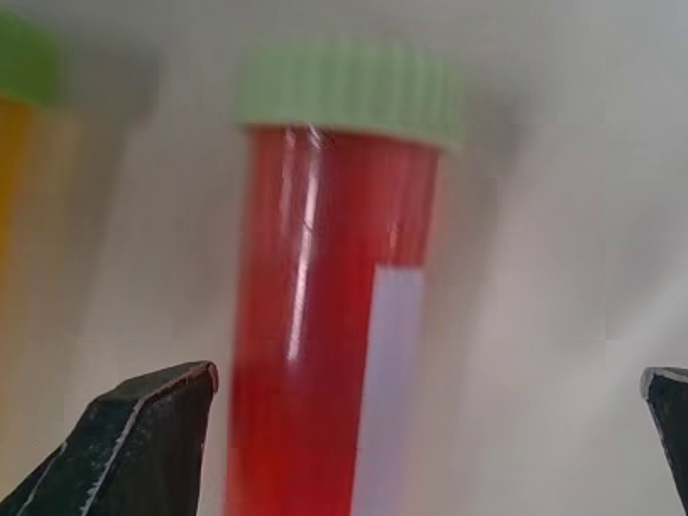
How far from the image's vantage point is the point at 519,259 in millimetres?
117

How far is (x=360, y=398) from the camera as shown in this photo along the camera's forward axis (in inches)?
3.99

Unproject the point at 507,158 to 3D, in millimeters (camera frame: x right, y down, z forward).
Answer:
(29, -17, 115)

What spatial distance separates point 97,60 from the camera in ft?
0.37

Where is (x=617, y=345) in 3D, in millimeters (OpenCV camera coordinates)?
(50, 16, 117)

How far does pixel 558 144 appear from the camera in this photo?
4.52 inches

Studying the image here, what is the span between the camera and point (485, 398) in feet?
0.39

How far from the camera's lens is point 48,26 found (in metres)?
0.11

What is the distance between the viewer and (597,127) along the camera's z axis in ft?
0.38

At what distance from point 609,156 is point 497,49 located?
0.088 feet

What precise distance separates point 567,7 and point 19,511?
10.8 cm

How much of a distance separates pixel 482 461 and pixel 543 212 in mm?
47

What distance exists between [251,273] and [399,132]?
3.1 centimetres

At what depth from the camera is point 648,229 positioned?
11.6cm

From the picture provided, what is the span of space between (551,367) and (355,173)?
5.3 cm

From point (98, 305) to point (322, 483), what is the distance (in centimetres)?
5.1

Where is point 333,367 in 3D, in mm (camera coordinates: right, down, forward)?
(-1, 17, 100)

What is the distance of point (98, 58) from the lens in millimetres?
113
